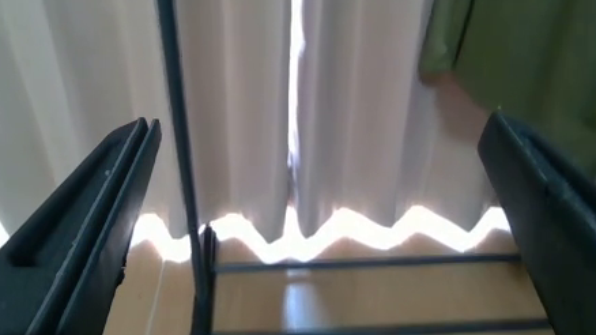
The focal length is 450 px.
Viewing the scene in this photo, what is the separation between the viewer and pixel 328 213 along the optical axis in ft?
3.37

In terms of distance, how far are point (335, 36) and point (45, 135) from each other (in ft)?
2.00

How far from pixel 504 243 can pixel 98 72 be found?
3.071ft

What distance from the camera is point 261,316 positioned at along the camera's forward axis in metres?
0.87

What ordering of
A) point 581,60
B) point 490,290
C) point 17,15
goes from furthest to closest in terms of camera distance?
point 490,290
point 17,15
point 581,60

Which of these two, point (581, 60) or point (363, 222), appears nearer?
point (581, 60)

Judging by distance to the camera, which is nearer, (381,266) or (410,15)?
(410,15)

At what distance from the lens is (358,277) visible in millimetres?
946

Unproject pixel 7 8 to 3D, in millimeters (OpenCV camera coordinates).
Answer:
(-489, -267, 719)

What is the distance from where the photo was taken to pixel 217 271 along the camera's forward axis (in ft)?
3.05

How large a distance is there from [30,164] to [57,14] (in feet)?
1.18

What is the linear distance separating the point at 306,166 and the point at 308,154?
0.098 feet

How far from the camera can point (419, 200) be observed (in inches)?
40.77

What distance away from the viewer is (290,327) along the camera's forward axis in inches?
33.95

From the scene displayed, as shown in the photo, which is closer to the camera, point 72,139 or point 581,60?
point 581,60

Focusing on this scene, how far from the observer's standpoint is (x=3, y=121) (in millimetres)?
848

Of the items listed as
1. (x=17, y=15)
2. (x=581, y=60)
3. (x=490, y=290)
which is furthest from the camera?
(x=490, y=290)

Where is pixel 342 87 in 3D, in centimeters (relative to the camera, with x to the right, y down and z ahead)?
(8.1, -15.1, 84.1)

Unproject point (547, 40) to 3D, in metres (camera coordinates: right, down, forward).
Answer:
(0.350, -0.179, 0.627)

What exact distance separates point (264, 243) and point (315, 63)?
43.1cm

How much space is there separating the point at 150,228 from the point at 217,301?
0.25 m

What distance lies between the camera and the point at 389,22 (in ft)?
2.52

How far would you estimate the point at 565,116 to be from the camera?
0.62m
